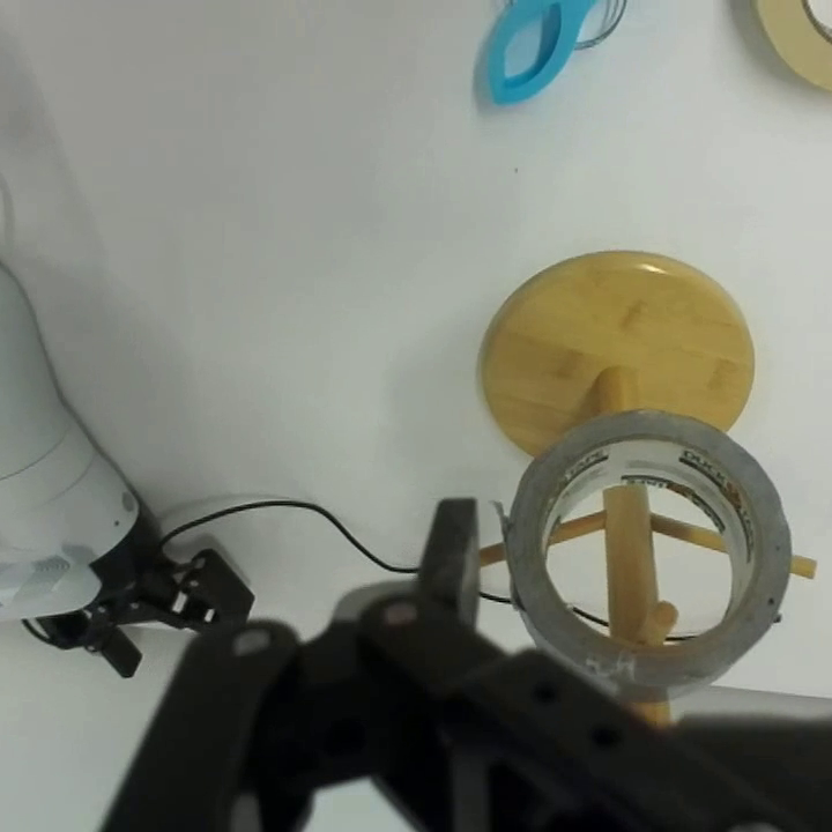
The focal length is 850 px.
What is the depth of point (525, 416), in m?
0.531
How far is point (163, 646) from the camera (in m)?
0.703
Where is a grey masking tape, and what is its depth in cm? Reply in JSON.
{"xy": [656, 448], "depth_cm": 32.5}
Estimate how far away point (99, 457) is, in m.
0.555
